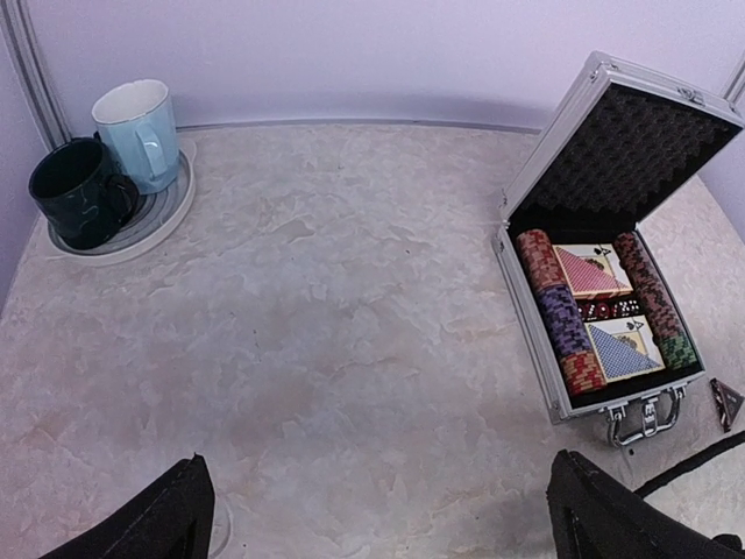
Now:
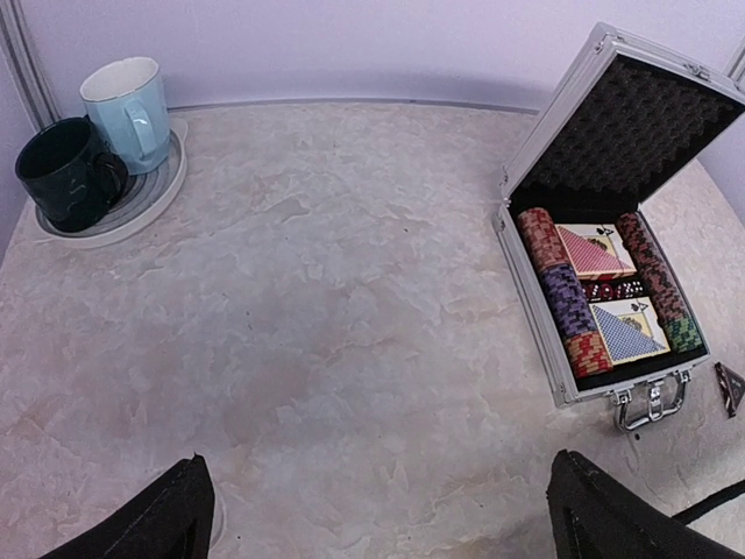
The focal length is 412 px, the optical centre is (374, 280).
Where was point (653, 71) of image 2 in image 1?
[647, 97]
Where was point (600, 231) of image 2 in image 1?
[597, 251]
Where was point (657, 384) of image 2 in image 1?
[651, 401]
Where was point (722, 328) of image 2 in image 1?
[719, 345]
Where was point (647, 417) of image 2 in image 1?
[641, 433]
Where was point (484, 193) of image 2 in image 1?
[484, 215]
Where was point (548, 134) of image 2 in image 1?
[545, 159]
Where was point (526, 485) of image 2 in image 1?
[521, 498]
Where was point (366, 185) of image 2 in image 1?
[369, 207]
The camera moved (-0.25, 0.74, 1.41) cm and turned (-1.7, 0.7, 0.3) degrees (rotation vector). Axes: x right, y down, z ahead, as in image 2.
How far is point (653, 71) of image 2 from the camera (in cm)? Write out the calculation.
In image 1: (647, 97)
Lens distortion: too large to triangulate
Estimated depth ≈ 23.6 cm
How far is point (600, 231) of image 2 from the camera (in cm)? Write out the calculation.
In image 1: (597, 251)
Lens distortion: too large to triangulate
Estimated depth ≈ 40.8 cm
